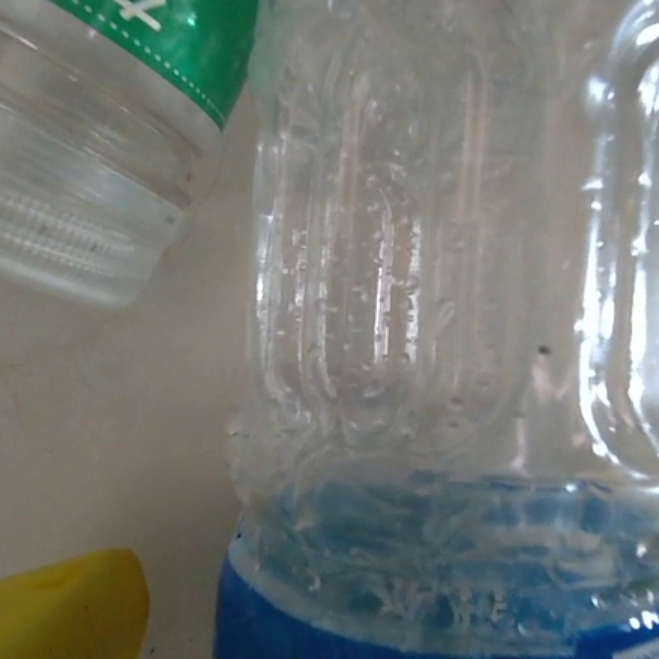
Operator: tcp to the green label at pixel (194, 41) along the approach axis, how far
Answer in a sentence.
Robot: That'd be 0.011 m.
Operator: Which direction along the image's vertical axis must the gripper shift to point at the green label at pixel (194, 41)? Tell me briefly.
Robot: Looks like up.
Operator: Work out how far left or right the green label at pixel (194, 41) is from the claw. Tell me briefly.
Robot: From here, 0.025 m to the left.
